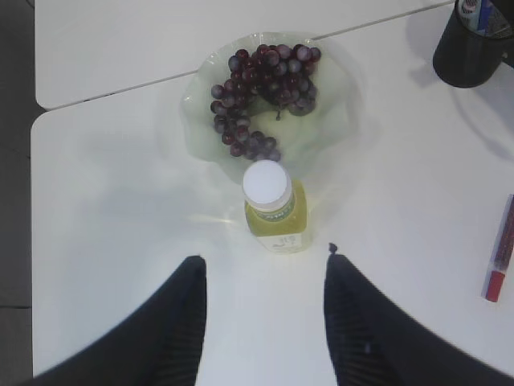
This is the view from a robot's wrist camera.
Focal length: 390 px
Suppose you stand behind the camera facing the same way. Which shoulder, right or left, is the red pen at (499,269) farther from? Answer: left
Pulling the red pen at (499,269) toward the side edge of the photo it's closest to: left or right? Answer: right
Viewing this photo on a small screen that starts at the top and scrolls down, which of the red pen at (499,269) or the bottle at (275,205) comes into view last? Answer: the red pen
